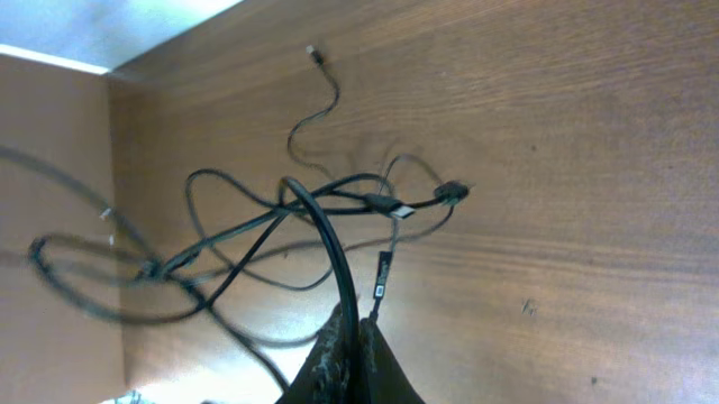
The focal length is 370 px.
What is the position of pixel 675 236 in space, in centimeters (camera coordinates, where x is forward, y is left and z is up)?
(30.4, -26.9, -2.9)

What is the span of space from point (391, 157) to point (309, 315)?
271 mm

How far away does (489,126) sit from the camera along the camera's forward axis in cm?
38.8

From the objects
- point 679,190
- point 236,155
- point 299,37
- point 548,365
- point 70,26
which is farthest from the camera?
point 70,26

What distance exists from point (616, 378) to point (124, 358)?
3.481 ft

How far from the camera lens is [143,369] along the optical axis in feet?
2.866

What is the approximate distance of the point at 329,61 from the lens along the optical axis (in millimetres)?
510

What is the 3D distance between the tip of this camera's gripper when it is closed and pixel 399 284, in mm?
376

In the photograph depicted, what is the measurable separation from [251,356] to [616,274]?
1.838 feet

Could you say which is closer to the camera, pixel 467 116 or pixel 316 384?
pixel 316 384

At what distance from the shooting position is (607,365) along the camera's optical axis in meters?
0.335

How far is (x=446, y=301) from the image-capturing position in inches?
16.68

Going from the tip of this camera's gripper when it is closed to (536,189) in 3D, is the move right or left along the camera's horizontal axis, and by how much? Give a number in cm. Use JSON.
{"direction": "right", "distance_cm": 18.1}

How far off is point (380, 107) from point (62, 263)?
0.854m

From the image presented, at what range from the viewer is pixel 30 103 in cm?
80.6

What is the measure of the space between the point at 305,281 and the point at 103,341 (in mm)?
698

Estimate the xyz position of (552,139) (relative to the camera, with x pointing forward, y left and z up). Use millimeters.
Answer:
(355, -191, 60)

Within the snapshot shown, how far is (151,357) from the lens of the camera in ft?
2.783

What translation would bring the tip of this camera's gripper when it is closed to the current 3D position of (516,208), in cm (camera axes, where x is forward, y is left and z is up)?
(28.1, -16.6, 2.8)

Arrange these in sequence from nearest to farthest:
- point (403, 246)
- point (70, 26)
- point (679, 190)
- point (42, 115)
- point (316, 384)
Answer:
point (316, 384)
point (679, 190)
point (403, 246)
point (70, 26)
point (42, 115)

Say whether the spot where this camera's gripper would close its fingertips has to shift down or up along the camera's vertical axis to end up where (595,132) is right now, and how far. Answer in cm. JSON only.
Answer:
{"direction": "up", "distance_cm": 9.8}

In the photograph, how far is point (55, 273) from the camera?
833mm

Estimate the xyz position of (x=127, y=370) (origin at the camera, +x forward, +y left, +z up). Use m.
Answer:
(0.928, 0.588, -0.436)

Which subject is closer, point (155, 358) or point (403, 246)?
point (403, 246)

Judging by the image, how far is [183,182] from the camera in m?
0.736

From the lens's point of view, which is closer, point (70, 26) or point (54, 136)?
point (70, 26)

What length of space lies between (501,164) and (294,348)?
0.414 meters
